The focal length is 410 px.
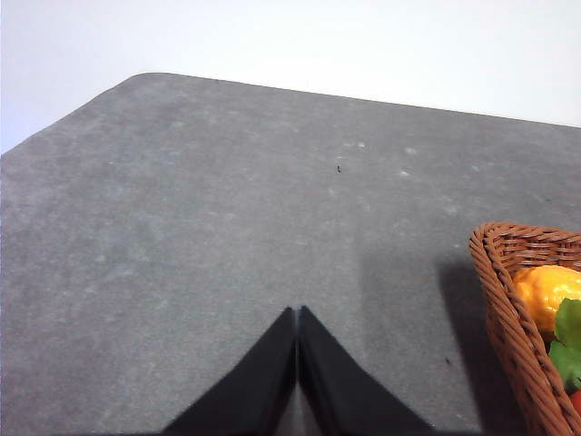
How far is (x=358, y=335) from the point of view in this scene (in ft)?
0.911

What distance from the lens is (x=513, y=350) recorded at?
8.03 inches

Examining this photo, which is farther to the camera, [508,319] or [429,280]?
[429,280]

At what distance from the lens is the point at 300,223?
38.0cm

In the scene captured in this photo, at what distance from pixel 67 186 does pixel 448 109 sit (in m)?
0.602

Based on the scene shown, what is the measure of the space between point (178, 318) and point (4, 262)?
5.41 inches

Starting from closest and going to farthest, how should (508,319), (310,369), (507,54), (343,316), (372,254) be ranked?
1. (310,369)
2. (508,319)
3. (343,316)
4. (372,254)
5. (507,54)

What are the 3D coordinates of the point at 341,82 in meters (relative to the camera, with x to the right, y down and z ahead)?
(0.068, -0.231, 0.706)

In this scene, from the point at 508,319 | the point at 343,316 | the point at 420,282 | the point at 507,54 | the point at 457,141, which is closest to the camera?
the point at 508,319

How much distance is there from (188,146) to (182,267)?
21.7 cm

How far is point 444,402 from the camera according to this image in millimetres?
242

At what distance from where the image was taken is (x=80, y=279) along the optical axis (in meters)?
0.291

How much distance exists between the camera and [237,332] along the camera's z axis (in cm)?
26.7

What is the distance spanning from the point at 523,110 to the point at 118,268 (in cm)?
69.5

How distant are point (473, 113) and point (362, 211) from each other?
43.0cm

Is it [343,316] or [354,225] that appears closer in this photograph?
[343,316]

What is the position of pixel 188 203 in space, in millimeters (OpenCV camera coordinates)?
(-107, -14, 387)

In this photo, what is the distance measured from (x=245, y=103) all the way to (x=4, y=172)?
35.0 cm

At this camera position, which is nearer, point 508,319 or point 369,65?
point 508,319

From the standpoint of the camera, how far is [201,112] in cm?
59.1

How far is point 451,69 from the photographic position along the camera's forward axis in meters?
0.684

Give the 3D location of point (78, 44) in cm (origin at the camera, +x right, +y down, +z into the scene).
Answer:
(-38.0, -29.3, 70.4)

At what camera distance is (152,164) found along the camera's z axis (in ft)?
1.442
